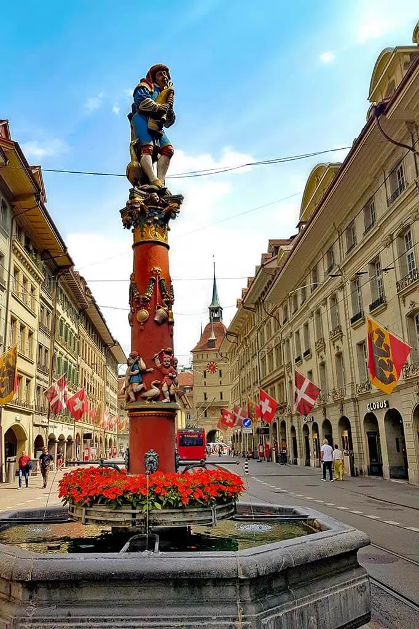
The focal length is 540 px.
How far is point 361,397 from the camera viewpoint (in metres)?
27.9

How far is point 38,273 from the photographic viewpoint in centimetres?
3878

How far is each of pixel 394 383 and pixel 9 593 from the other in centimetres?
1423

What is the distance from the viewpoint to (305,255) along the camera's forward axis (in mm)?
36875

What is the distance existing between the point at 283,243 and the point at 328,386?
22.6 m

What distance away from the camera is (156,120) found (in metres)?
9.89

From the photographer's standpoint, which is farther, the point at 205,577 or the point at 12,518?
the point at 12,518

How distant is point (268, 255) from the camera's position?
54031 mm

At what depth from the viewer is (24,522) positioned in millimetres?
7871

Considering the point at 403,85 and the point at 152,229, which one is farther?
the point at 403,85

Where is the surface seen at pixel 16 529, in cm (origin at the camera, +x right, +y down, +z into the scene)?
(-277, 309, 775)

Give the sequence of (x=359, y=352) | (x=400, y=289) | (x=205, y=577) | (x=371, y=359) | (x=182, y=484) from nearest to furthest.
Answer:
(x=205, y=577) < (x=182, y=484) < (x=371, y=359) < (x=400, y=289) < (x=359, y=352)

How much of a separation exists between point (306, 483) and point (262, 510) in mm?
17088

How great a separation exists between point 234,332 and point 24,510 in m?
65.7

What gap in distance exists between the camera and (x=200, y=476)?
22.3 feet

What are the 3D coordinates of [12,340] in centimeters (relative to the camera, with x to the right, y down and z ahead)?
(-1198, 157, 3275)

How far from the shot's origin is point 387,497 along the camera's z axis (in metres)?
18.3

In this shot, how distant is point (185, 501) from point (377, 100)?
27.1 m

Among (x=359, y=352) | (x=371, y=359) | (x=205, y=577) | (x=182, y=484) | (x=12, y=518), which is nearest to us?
(x=205, y=577)

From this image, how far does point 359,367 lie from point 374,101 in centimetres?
1411

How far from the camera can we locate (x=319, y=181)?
37719mm

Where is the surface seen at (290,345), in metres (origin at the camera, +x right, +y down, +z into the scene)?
(6.63, 2.55, 43.88)

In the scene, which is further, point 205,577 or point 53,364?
point 53,364
